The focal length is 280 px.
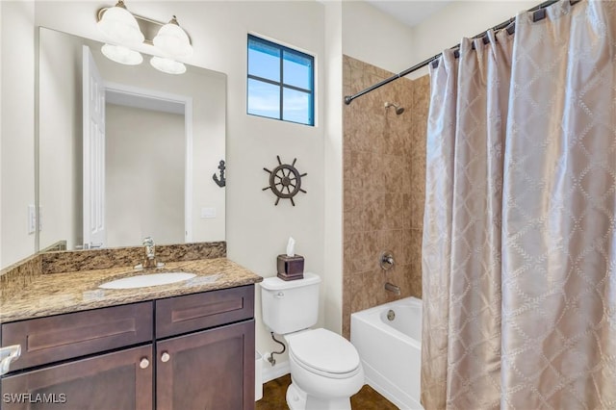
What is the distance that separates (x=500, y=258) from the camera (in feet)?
3.67

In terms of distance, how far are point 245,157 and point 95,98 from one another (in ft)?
2.75

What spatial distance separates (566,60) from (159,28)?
6.27ft

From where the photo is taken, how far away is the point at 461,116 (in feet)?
4.01

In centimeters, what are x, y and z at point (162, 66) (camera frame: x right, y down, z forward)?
(-83, -78, 159)

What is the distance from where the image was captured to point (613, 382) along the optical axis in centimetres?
85

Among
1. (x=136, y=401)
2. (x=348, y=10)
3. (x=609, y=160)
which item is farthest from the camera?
(x=348, y=10)

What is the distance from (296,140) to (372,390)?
1819 mm

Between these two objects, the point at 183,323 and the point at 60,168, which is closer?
the point at 183,323

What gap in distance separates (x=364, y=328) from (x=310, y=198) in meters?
1.02

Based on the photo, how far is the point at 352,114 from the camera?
2.11 meters

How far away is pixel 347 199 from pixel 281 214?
19.9 inches

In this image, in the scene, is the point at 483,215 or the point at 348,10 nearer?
the point at 483,215

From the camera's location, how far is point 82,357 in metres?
0.97

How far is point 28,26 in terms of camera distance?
124 centimetres

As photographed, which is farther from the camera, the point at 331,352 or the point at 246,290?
the point at 331,352

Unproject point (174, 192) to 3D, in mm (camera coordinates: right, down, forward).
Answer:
(-790, -71, 1662)

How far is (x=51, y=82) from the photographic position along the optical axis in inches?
52.4

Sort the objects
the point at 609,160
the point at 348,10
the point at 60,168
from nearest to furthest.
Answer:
the point at 609,160 < the point at 60,168 < the point at 348,10

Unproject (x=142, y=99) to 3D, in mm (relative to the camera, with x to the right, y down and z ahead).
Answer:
(-920, -587, 1562)

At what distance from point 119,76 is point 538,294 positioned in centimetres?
213

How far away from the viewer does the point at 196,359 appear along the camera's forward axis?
3.87 ft

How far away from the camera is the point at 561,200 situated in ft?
3.10
